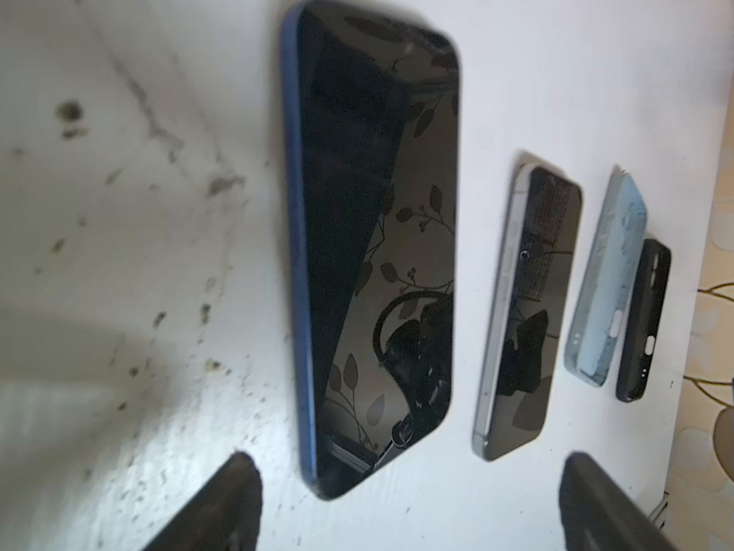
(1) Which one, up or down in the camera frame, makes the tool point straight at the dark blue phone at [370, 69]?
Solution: up
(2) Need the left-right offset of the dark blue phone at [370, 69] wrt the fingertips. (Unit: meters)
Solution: left 0.011
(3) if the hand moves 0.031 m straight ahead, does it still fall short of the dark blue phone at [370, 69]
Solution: yep
